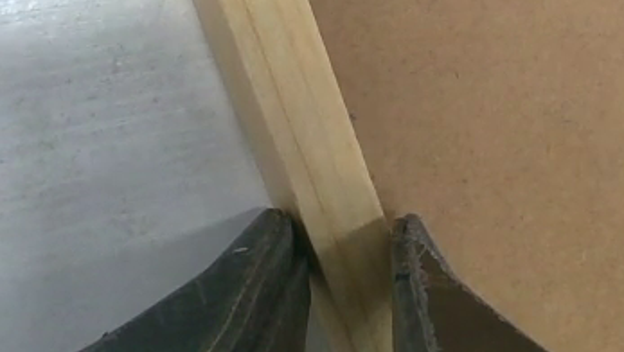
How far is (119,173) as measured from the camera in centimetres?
14.1

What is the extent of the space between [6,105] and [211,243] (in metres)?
0.044

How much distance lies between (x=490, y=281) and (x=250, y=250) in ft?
0.242

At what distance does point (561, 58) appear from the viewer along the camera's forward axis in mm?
171

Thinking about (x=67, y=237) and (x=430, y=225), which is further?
(x=430, y=225)

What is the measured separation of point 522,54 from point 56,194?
0.325 feet

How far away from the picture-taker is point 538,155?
0.566 ft

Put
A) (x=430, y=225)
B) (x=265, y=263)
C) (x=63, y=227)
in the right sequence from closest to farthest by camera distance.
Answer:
1. (x=265, y=263)
2. (x=63, y=227)
3. (x=430, y=225)

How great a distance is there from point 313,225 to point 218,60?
3.5cm

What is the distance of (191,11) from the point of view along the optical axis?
0.141 metres

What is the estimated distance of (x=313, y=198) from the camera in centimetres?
14.2

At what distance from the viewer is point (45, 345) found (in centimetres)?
14.1

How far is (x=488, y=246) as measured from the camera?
6.72 inches

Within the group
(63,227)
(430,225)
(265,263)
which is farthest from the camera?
(430,225)

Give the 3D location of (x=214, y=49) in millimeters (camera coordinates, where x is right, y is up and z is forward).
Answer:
(-17, 23, 141)

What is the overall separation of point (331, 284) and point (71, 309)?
0.046m

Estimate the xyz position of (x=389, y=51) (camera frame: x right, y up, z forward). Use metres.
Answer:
(0.016, 0.025, 0.154)

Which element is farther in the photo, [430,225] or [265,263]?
[430,225]

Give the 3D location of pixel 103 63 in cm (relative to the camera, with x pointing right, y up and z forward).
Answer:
(-3.6, 2.0, 13.7)

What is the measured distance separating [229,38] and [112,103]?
0.078ft

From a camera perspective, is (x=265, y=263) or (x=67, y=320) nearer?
(x=265, y=263)

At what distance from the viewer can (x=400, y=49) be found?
154 millimetres

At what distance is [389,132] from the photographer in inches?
6.16
